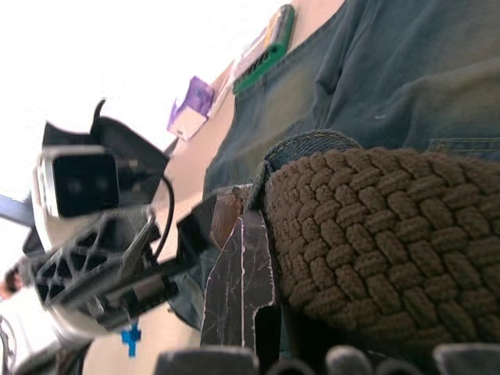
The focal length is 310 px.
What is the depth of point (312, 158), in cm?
7.9
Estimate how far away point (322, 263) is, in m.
0.063
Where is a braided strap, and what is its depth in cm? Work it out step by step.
Position in the image: (387, 234)
Endpoints: (382, 149), (382, 341)
Apparent size = 341 - 149 = 192 px
Real size ≈ 4.0 cm
Distance = focal length · real size / apparent size = 310 · 4.0 / 192 = 6.5 cm
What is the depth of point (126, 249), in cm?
14.6
